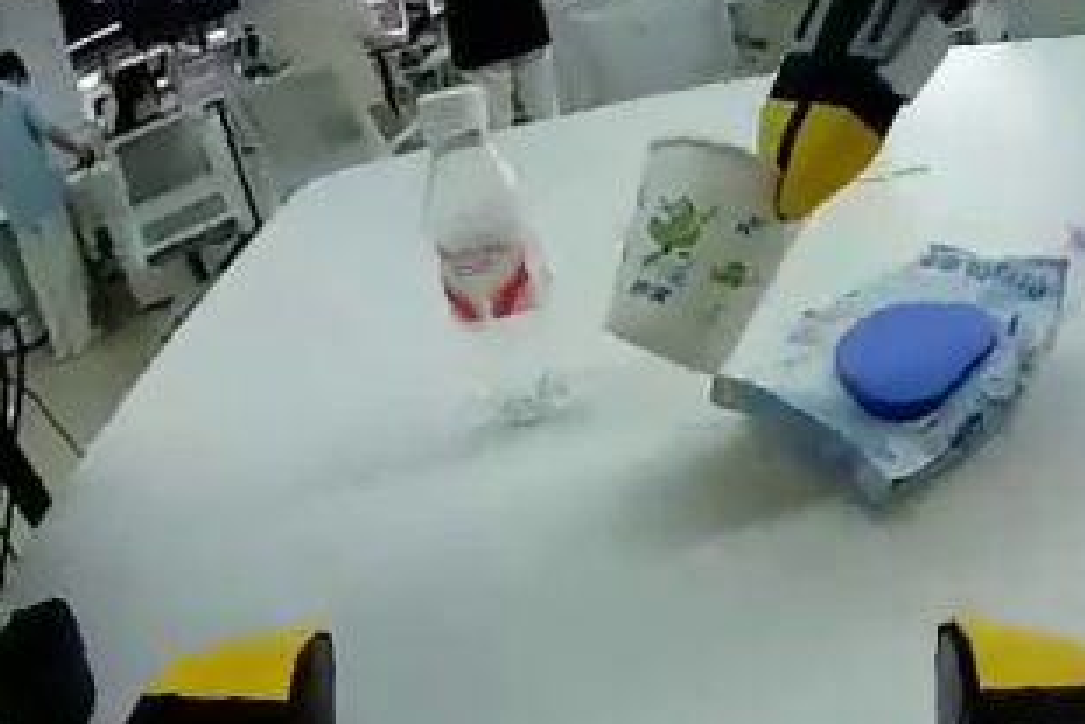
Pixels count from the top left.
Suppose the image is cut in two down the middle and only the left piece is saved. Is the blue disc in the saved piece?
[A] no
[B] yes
A
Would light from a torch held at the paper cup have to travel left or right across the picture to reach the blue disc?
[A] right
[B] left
A
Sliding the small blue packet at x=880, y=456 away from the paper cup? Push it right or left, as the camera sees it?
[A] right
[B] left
A
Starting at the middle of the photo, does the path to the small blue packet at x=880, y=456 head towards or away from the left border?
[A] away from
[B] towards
A
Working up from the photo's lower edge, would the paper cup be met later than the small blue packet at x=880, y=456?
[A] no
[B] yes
B
